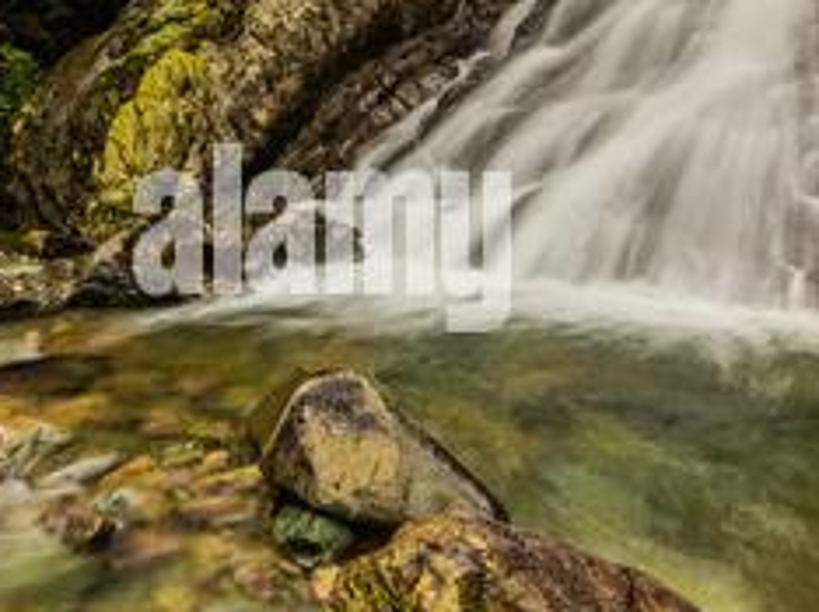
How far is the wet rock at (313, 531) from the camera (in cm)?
306.8
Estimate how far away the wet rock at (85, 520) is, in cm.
331.6
